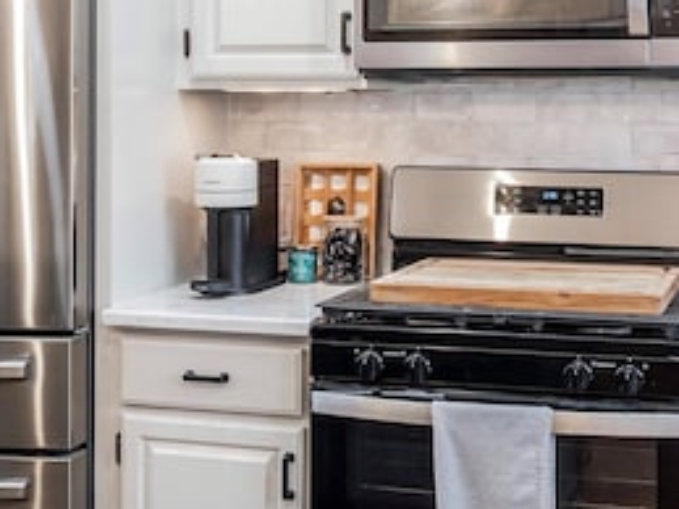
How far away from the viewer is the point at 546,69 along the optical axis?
2.80 m

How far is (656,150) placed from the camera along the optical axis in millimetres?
3082

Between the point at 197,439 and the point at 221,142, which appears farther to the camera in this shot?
the point at 221,142

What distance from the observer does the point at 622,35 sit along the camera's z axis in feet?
8.91

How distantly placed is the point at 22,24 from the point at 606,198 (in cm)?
137

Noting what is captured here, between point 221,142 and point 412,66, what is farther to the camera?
point 221,142

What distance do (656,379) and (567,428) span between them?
0.19 m

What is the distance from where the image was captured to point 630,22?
2.70 metres

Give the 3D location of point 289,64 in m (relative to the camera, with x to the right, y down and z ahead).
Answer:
(-0.12, -0.45, 3.08)

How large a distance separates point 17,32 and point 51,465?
92 centimetres

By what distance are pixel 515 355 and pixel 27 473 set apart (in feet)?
3.60

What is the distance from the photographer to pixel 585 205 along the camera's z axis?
3.05 metres

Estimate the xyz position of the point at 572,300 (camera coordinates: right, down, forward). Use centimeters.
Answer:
(46, 9, 256)

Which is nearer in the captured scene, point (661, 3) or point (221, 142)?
point (661, 3)

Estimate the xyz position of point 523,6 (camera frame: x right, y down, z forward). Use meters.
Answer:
(0.40, -0.54, 2.79)

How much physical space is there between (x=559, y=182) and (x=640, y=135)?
0.23m

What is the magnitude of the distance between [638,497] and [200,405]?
944 millimetres

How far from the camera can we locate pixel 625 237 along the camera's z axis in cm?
302

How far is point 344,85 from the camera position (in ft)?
10.0

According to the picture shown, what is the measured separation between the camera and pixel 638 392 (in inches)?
96.0

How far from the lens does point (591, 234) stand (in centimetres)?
304
